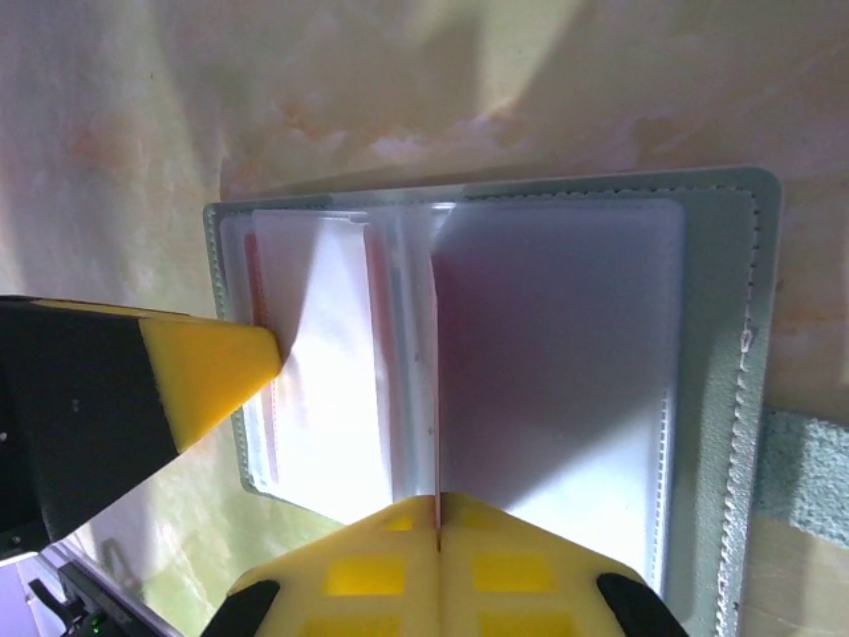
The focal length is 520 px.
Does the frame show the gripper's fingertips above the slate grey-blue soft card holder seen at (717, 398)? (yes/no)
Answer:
No.
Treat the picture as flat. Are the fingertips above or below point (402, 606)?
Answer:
Above.
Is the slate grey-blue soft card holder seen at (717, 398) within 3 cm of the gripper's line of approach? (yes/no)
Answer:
No.
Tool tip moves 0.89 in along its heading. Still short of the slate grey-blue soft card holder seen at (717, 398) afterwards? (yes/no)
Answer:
No.
